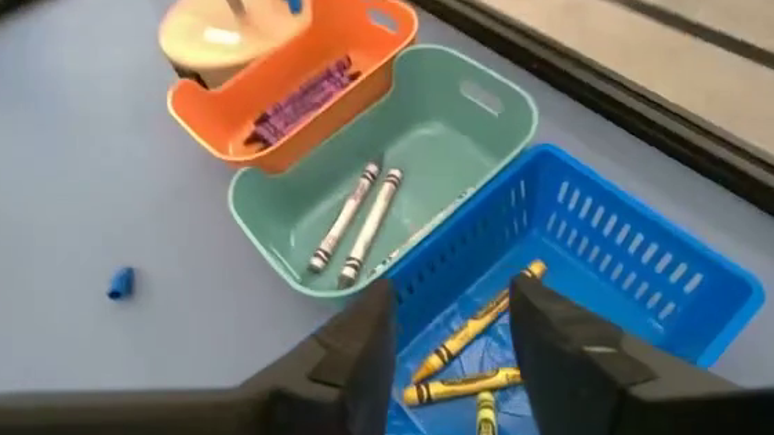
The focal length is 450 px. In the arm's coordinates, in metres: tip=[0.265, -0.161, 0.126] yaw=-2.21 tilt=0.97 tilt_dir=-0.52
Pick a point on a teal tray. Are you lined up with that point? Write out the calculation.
Teal tray: pixel (362, 217)
Where the gripper would land if it went straight down: (472, 412)
Gap right in the picture: about -0.060 m
Gap up in the picture: about 0.116 m
Picture right, in the arm's axes = (cos(yaw), sin(yaw)) = (cos(-2.21), sin(-2.21)) = (-0.597, -0.803)
Picture up, in the arm's axes = (-sin(yaw), cos(yaw)) = (0.803, -0.597)
Move = gap right * picture right + gap up * picture up = -0.060 * (-0.597, -0.803) + 0.116 * (0.803, -0.597) = (0.129, -0.021) m
New position = tip + move = (0.265, -0.161) + (0.129, -0.021) = (0.394, -0.182) m
Distance to move = sqrt(0.129^2 + (-0.021)^2) = 0.131 m
Lined up (within 0.02 m)? 0.131 >= 0.02, so no
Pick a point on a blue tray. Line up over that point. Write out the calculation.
Blue tray: pixel (444, 420)
Where the gripper would land if it went straight down: (472, 412)
Gap right in the picture: about -0.014 m
Gap up in the picture: about -0.002 m
Picture right, in the arm's axes = (cos(yaw), sin(yaw)) = (cos(-2.21), sin(-2.21)) = (-0.597, -0.803)
Picture up, in the arm's axes = (-sin(yaw), cos(yaw)) = (0.803, -0.597)
Move = gap right * picture right + gap up * picture up = -0.014 * (-0.597, -0.803) + (-0.002) * (0.803, -0.597) = (0.007, 0.012) m
New position = tip + move = (0.265, -0.161) + (0.007, 0.012) = (0.272, -0.149) m
Distance to move = sqrt(0.007^2 + 0.012^2) = 0.014 m
Already lined up (within 0.02 m)? 0.014 < 0.02, so yes
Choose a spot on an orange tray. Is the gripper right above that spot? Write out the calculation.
Orange tray: pixel (300, 98)
Where the gripper would land if it went straight down: (472, 412)
Gap right in the picture: about -0.112 m
Gap up in the picture: about 0.223 m
Picture right, in the arm's axes = (cos(yaw), sin(yaw)) = (cos(-2.21), sin(-2.21)) = (-0.597, -0.803)
Picture up, in the arm's axes = (-sin(yaw), cos(yaw)) = (0.803, -0.597)
Move = gap right * picture right + gap up * picture up = -0.112 * (-0.597, -0.803) + 0.223 * (0.803, -0.597) = (0.246, -0.043) m
New position = tip + move = (0.265, -0.161) + (0.246, -0.043) = (0.511, -0.204) m
Distance to move = sqrt(0.246^2 + (-0.043)^2) = 0.250 m
Lined up (within 0.02 m)? 0.250 >= 0.02, so no
